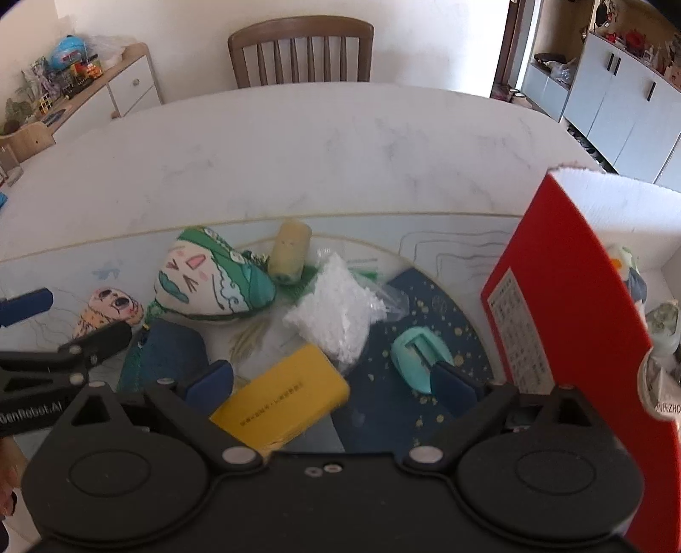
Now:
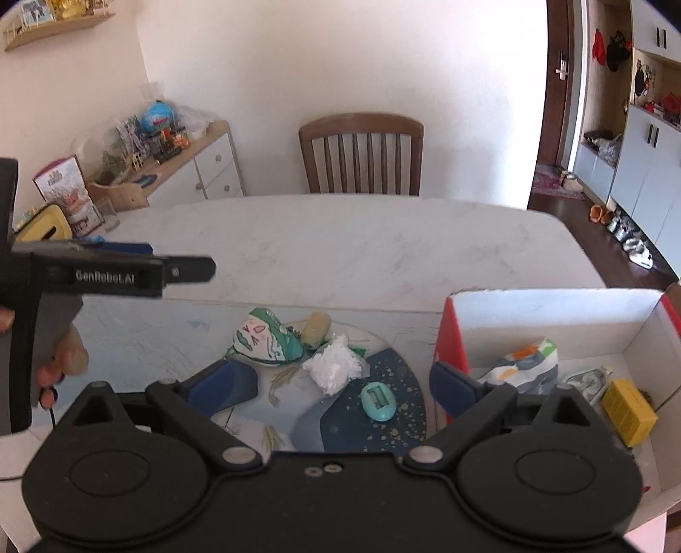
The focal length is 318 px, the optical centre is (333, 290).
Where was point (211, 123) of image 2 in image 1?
[127, 48]
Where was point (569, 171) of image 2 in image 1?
[517, 90]
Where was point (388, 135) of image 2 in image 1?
[331, 39]
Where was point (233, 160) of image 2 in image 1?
[154, 84]
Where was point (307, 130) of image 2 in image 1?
[238, 37]
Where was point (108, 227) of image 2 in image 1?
[11, 181]
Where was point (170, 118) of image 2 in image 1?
[82, 50]
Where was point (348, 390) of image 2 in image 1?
[368, 345]
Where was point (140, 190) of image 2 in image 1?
[45, 128]
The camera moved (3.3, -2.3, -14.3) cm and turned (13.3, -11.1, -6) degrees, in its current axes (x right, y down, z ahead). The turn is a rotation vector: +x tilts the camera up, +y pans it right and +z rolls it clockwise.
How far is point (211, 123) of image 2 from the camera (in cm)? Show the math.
In image 1: (127, 48)
Lens distortion: too large to triangulate
Depth by eye ~ 112.2 cm
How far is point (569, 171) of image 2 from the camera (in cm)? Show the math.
In image 1: (517, 90)
Lens distortion: too large to triangulate
Depth by eye ~ 213.2 cm
